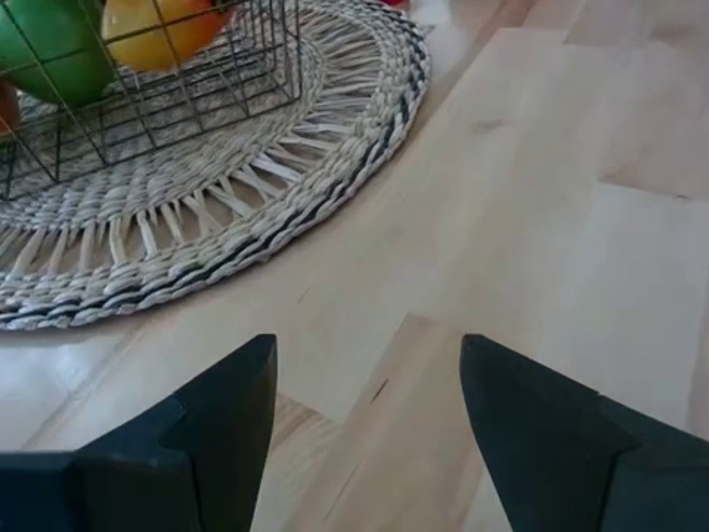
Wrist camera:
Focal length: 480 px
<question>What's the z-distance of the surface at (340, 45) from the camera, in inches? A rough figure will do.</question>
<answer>Approximately 12 inches</answer>
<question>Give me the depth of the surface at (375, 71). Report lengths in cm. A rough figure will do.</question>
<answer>Approximately 28 centimeters</answer>
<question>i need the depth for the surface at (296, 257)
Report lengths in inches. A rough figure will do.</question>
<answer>Approximately 8 inches</answer>
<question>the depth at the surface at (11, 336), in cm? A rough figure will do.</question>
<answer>Approximately 18 centimeters</answer>
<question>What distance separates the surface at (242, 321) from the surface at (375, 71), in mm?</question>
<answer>Approximately 177 millimeters</answer>
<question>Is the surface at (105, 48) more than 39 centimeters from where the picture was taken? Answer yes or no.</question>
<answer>No</answer>
